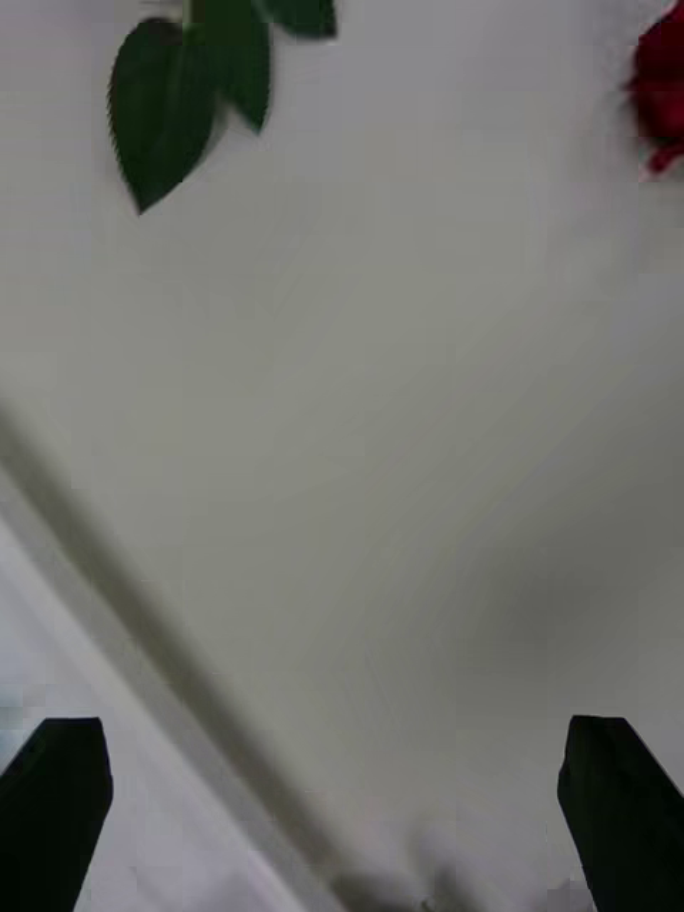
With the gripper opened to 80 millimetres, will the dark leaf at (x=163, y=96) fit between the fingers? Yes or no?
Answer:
yes
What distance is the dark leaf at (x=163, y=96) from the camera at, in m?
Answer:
0.236 metres
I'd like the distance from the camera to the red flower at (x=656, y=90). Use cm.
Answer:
24.3 centimetres
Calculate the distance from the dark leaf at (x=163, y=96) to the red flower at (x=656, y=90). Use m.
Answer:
0.215 metres
